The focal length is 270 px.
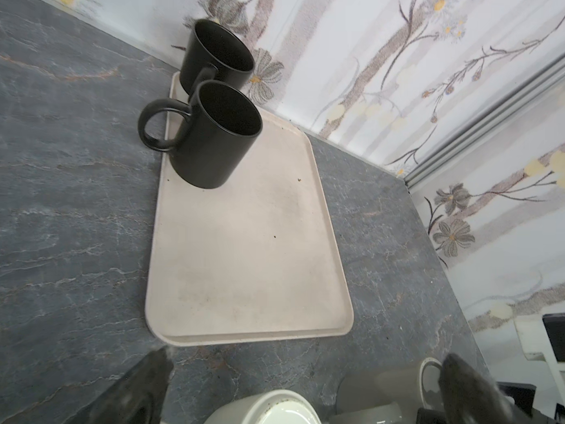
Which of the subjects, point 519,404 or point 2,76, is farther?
point 2,76

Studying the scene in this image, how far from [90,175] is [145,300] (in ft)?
0.447

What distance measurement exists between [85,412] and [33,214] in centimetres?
24.7

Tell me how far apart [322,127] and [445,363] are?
2.043 feet

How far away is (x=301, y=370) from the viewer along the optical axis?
0.315 meters

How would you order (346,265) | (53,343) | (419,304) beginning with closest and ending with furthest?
(53,343)
(346,265)
(419,304)

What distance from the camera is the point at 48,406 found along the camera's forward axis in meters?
0.201

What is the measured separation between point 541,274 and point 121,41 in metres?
0.914

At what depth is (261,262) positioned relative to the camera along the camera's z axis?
35.5 centimetres

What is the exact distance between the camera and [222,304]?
0.299 meters

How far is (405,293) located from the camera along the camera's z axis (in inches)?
20.36

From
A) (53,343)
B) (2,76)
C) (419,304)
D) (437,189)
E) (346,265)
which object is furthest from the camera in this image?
(437,189)

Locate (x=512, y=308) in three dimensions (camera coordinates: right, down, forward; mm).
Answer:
(550, 215, 609)

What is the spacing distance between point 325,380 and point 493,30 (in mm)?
702

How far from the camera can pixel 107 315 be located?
0.795 ft

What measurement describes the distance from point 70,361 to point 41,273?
0.225 feet

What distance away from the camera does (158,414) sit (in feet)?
0.308

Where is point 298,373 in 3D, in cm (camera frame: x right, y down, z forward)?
(2.0, 17.1, 31.2)

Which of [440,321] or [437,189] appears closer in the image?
[440,321]

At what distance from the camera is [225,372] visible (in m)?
0.271

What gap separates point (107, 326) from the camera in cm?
23.9

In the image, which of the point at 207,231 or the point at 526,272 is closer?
the point at 207,231

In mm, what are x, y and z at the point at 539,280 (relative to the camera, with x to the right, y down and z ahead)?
(588, 145, 578)
